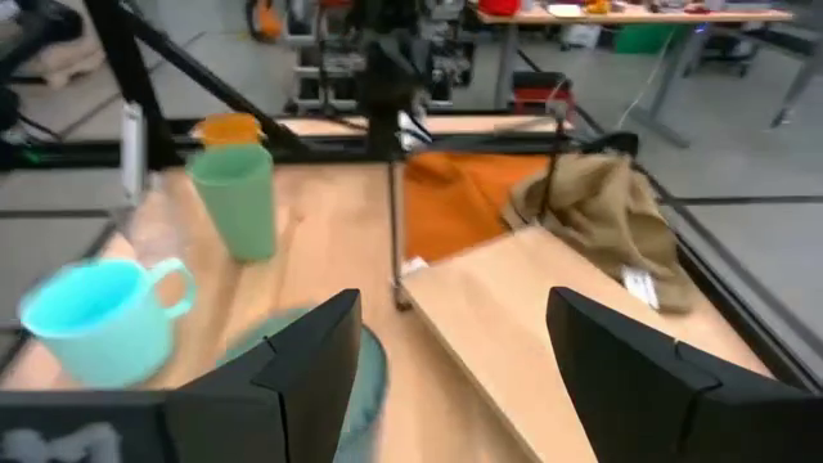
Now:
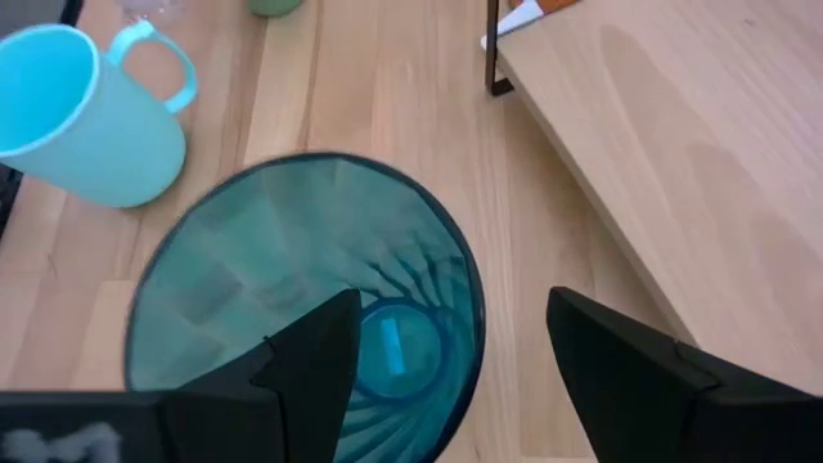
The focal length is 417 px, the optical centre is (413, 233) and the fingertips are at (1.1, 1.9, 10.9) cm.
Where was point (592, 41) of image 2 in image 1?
[455, 281]
